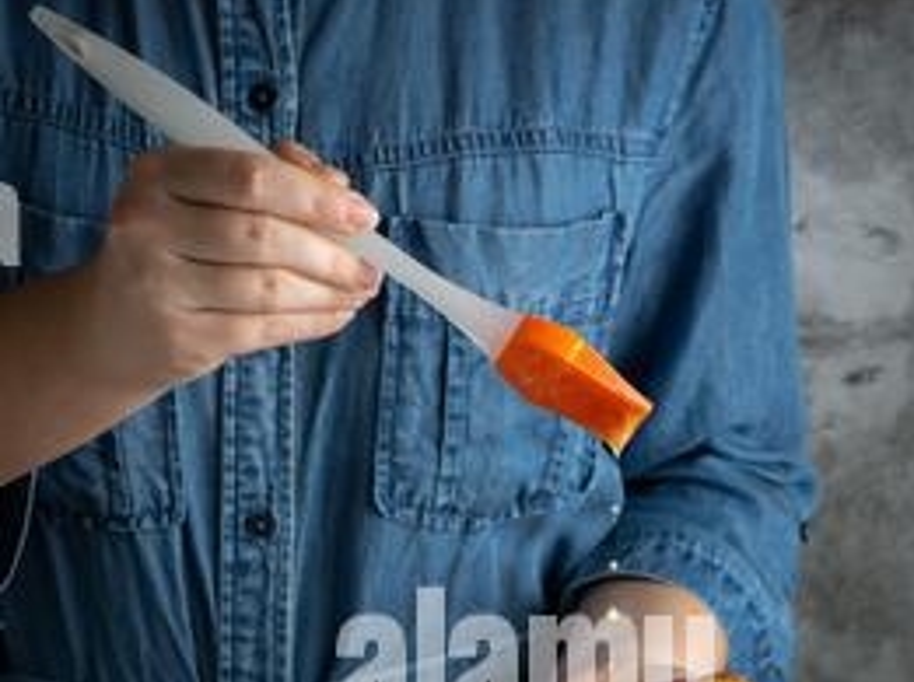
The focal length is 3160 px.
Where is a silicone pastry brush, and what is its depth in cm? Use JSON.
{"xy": [481, 320], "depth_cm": 102.4}
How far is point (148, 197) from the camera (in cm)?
101.1
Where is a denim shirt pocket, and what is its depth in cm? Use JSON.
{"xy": [124, 449], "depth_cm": 121.8}
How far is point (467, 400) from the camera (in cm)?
124.2
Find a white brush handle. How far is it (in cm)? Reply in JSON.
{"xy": [225, 134], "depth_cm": 100.5}
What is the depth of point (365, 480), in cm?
123.8
